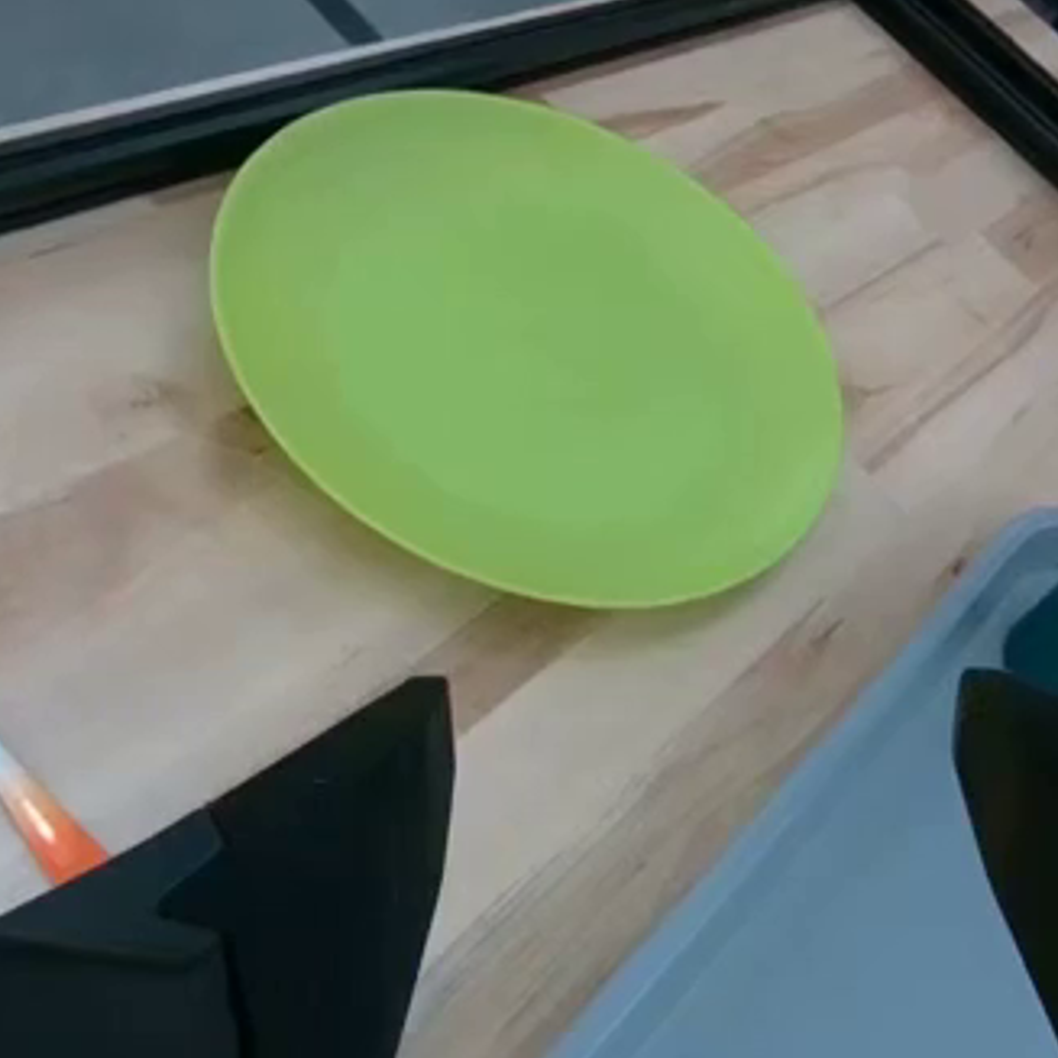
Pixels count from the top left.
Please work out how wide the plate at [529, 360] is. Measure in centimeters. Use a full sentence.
The estimated width of the plate at [529, 360] is 24cm.
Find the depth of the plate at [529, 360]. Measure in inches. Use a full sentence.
Measured from the camera, the plate at [529, 360] is 16in away.
